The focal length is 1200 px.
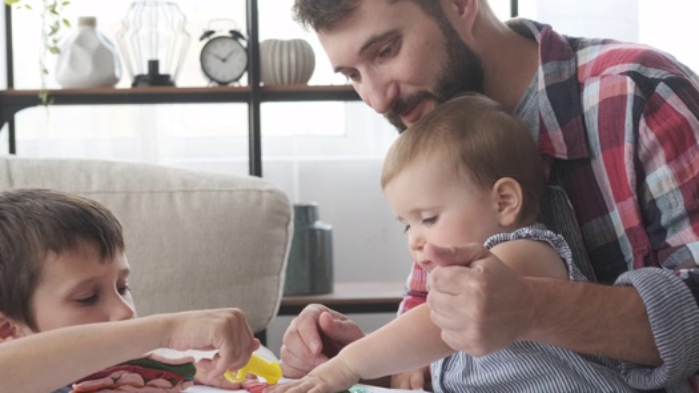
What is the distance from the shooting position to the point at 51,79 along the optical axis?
12.0 feet

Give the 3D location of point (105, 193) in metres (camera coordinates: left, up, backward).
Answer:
(0.48, 0.01, -2.34)

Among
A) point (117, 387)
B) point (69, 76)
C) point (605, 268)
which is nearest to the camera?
point (117, 387)

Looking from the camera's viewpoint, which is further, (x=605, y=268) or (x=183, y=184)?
(x=183, y=184)

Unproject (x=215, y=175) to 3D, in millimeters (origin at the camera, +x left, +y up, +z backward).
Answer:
(273, 43, -2423)

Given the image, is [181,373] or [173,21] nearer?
[181,373]

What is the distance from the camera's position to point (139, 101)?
336 centimetres

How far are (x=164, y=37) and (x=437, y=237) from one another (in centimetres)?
222

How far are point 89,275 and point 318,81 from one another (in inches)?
92.0

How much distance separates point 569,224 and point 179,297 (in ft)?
3.45

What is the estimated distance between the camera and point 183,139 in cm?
379

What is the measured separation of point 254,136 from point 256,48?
245mm

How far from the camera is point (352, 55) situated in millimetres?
1687

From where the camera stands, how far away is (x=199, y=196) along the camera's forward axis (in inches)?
93.6

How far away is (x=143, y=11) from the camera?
3491 mm

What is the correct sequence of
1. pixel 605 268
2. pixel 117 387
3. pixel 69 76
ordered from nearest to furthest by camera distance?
pixel 117 387 → pixel 605 268 → pixel 69 76

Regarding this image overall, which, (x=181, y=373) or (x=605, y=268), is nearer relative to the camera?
(x=181, y=373)

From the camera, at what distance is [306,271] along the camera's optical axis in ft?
11.0

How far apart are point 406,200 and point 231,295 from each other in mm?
1001

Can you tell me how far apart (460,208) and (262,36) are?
2463mm

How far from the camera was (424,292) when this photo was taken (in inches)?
66.2

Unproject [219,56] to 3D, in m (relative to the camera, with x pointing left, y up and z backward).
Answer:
(0.37, 0.40, -3.41)

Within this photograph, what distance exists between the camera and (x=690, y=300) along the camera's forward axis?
1271 millimetres
